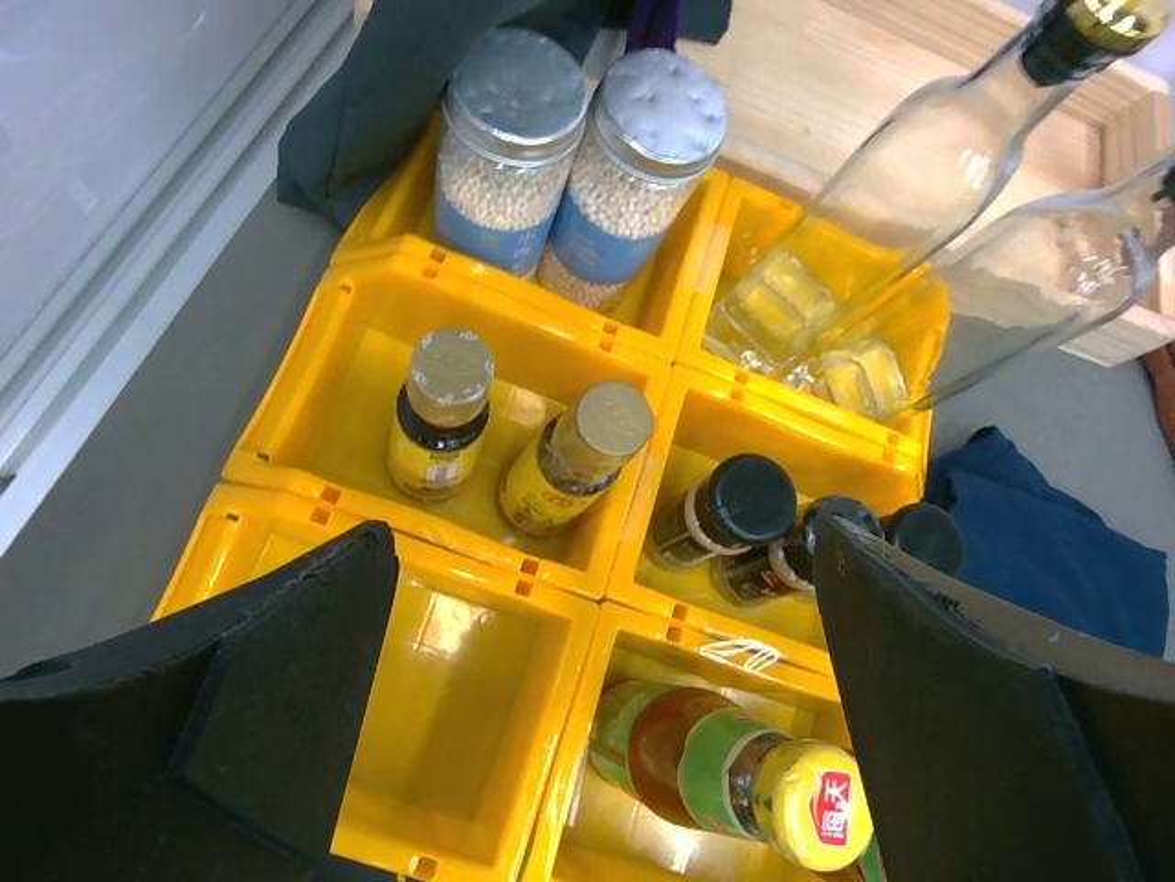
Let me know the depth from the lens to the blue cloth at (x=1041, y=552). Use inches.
17.2in
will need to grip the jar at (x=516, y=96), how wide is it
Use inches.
2.1in
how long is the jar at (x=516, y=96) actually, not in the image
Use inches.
3.9in
